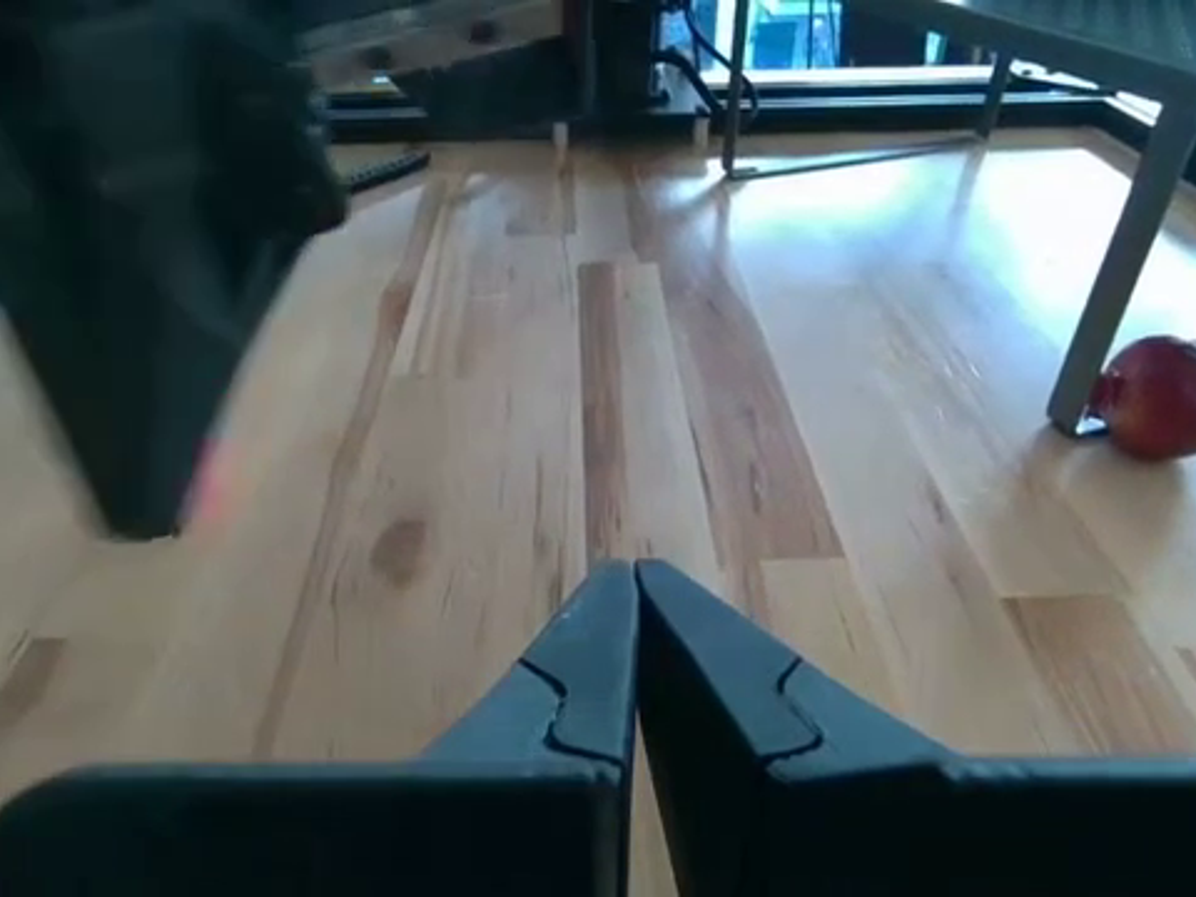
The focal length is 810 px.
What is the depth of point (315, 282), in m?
0.443
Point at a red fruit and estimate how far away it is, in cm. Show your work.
Location: (1174, 389)
Edge pixels: (1173, 337), (1173, 457)
Span in the image = 457 - 337 = 120 px
Real span: about 4.4 cm
Depth = focal length * real span / span in the image = 810 * 4.4 / 120 = 29.7 cm
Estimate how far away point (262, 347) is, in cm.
39.2
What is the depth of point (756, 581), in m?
0.266
